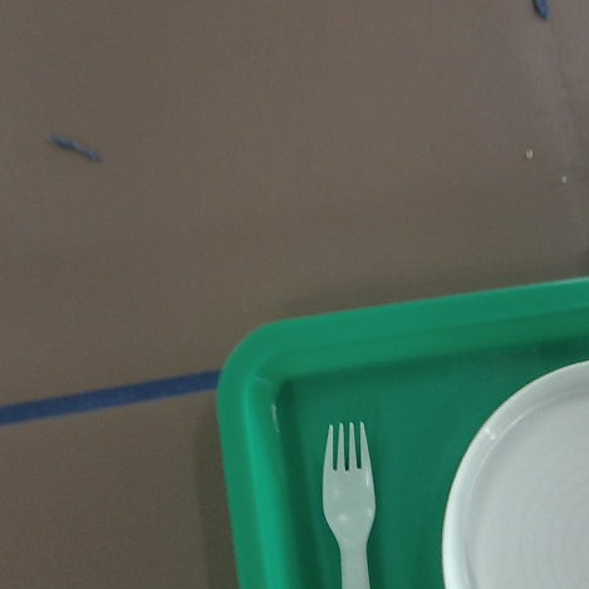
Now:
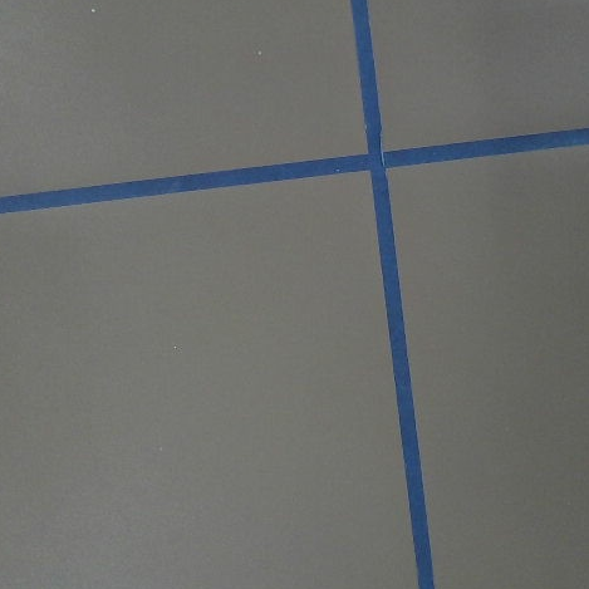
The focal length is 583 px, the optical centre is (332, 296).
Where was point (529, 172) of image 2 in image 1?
[41, 440]
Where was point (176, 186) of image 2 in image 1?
out of view
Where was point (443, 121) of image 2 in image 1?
out of view
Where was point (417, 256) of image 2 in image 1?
out of view
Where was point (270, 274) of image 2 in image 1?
out of view
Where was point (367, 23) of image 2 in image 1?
out of view
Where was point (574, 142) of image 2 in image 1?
[93, 402]
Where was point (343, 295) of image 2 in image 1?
out of view
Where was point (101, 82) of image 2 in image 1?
out of view
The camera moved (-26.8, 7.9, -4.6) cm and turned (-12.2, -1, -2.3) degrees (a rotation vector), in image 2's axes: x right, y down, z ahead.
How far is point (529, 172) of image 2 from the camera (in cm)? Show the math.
In image 1: (41, 440)
Lens distortion: small
With the camera's turn undone = (41, 440) rotated by (12.2, 1, 2.3) degrees = (58, 301)
Disparity in x = 58 − 529 = -471 px
Pixels from centre = 58 − 332 = -274 px
Depth = (focal length × move right − pixels from centre × move ahead) / disparity = (583 × (-26.8) − (-274) × (-4.6)) / (-471) = (-15624.4 − 1260.4) / (-471) = -16884.8 / (-471) = 35.8 cm
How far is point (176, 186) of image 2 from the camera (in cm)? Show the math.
In image 1: out of view, so can't triangulate
Depth ≈ 36.2 cm
